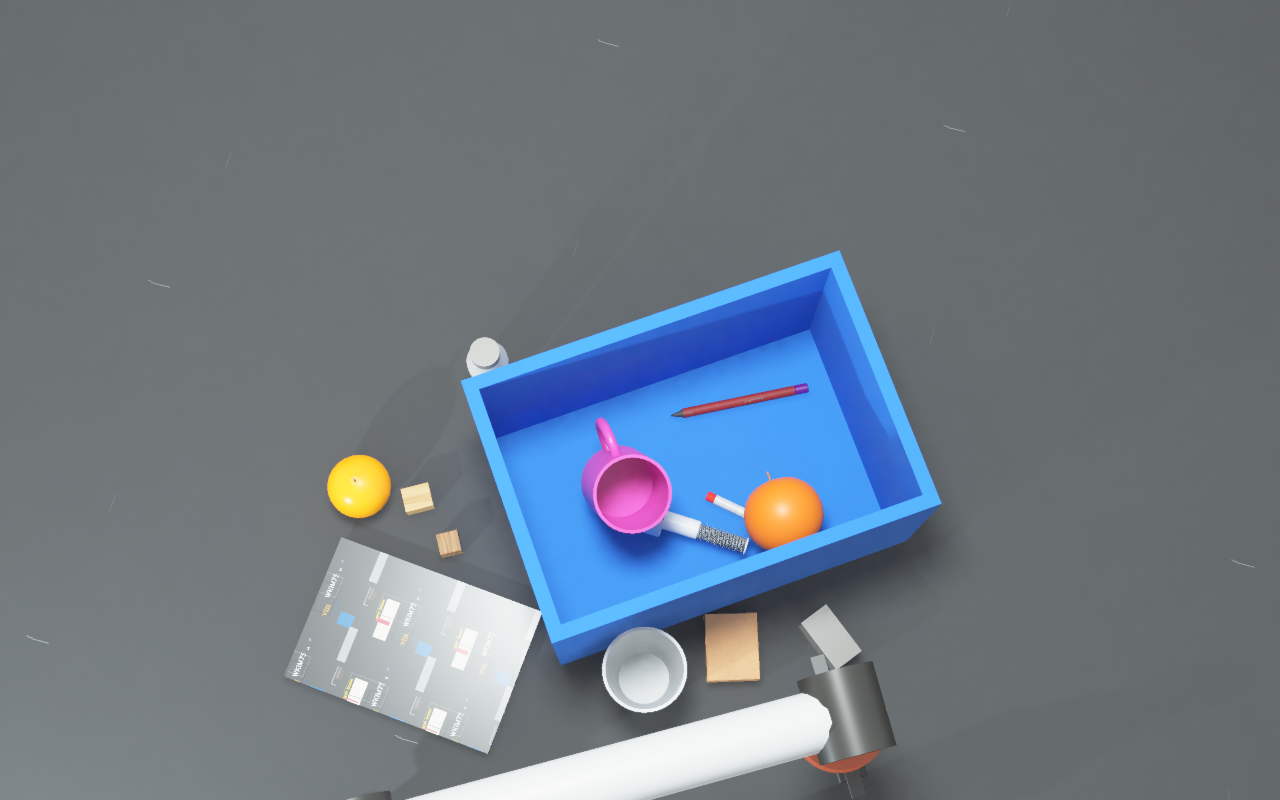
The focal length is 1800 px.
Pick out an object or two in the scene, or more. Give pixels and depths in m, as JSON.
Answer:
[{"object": "pen", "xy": [742, 401], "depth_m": 1.890}, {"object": "block", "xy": [829, 637], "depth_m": 1.812}]

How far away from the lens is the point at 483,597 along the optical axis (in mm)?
1843

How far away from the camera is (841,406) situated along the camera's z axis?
1.892m

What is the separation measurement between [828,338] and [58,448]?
814mm

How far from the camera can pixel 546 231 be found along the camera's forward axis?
1.947m

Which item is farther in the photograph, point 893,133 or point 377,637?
point 893,133

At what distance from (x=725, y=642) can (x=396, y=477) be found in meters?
0.384

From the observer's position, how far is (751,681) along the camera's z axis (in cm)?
183.5

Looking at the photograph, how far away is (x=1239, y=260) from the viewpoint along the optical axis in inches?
76.48

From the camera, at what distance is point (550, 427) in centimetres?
189.3

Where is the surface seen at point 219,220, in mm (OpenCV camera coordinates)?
(-456, -195, 1949)

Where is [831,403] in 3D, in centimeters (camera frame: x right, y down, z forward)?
(20.3, 0.4, 190.1)

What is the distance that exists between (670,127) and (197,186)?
1.707ft

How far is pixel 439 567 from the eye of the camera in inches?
73.28

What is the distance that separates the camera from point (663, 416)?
74.67 inches

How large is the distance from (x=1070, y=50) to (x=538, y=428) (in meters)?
0.728

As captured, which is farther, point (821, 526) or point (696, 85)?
point (696, 85)
